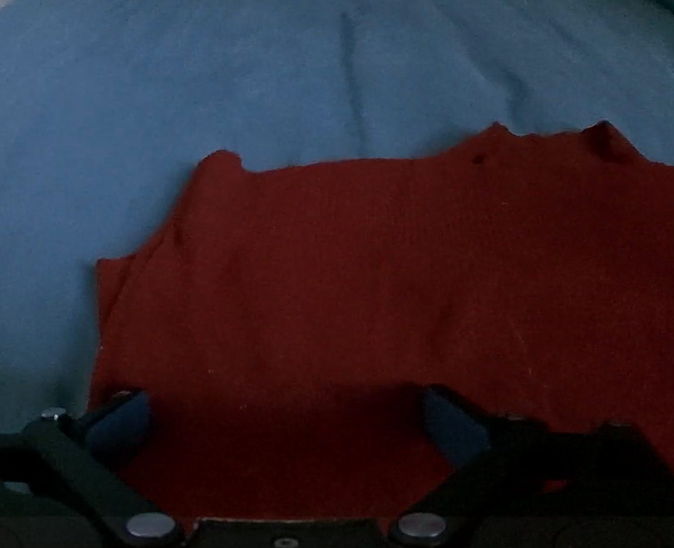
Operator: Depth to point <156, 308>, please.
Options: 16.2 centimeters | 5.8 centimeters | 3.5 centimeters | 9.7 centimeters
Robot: 16.2 centimeters
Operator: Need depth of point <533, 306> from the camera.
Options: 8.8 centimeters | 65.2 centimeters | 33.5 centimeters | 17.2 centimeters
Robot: 17.2 centimeters
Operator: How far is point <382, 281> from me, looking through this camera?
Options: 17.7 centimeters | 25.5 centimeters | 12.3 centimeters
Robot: 17.7 centimeters
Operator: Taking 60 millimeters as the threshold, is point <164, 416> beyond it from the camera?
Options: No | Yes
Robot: Yes
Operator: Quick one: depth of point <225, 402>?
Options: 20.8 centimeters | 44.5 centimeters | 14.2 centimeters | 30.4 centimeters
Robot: 14.2 centimeters
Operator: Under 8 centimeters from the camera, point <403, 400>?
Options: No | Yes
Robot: No
